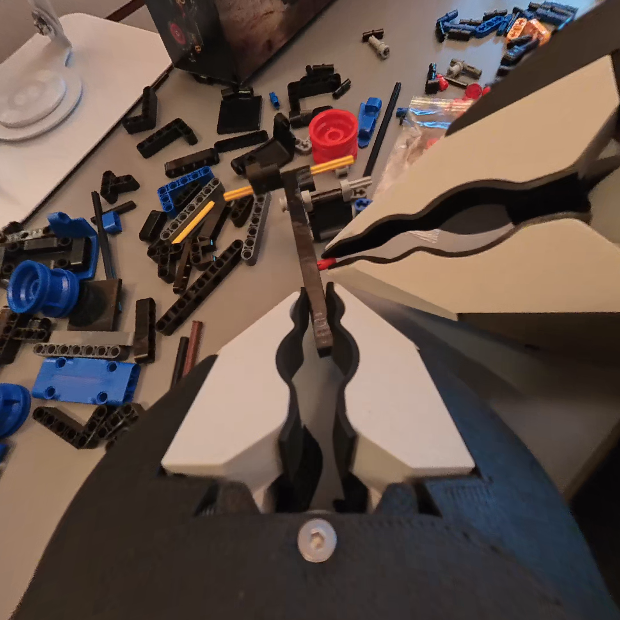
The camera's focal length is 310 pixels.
1. What's the range from the camera to the black beam seen at (306, 231)? [centimetres] Tell me briefly.
Roughly 15.0 cm.
2. The spot at pixel (260, 461) closer than 5 cm to the lens? (Y/N)
N.
3. How far off is the spot at pixel (581, 98) from whoever took this picture? [centimetres] Tell me briefly.
The depth is 8.0 cm.
4. the depth at the spot at pixel (495, 124)? [centimetres] Tell me briefly.
Around 9.3 cm.
5. Q: distance between the spot at pixel (361, 7) and the black beam seen at (306, 231)? [centimetres] Tell me briefly.
Straight line: 25.3 cm.
6. Which one is closer up, the spot at pixel (361, 7) or the spot at pixel (71, 471)? Tell me briefly.
The spot at pixel (71, 471) is closest.
7. Calculate the distance from the spot at pixel (495, 124) to the spot at pixel (260, 461). [centimetres] Tell me briefly.
Just about 11.2 cm.
8. Depth-wise, the spot at pixel (16, 29) or the spot at pixel (39, 547): which comes first? Tell me briefly.
That would be the spot at pixel (39, 547).
